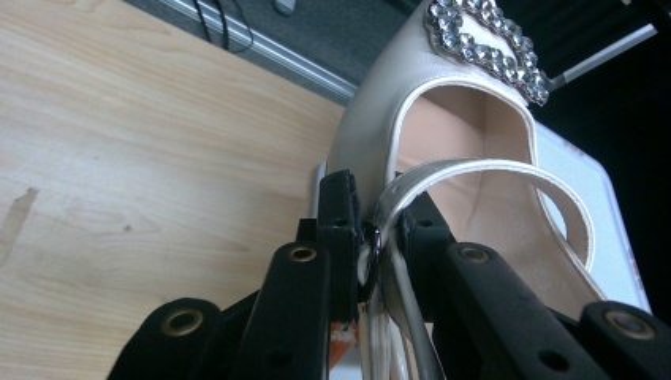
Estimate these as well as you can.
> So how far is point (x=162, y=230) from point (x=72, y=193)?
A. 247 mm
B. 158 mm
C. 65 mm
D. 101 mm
C.
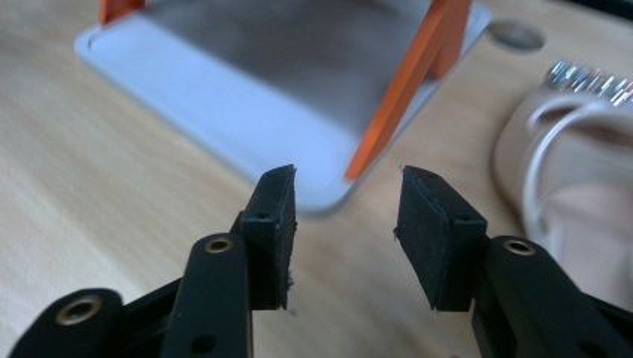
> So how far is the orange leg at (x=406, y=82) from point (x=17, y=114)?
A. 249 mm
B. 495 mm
A.
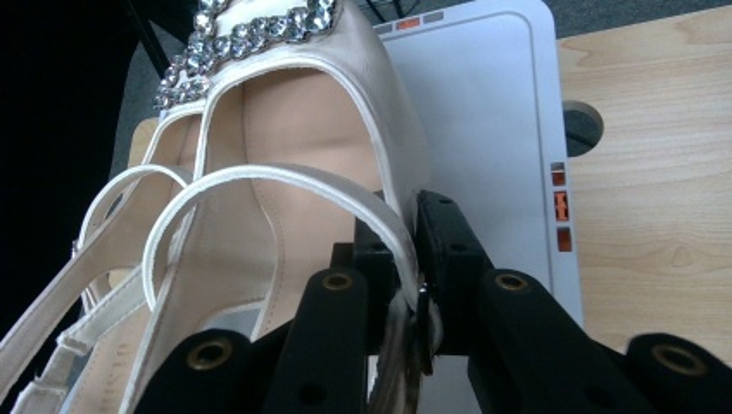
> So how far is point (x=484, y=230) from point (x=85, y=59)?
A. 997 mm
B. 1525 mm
B.
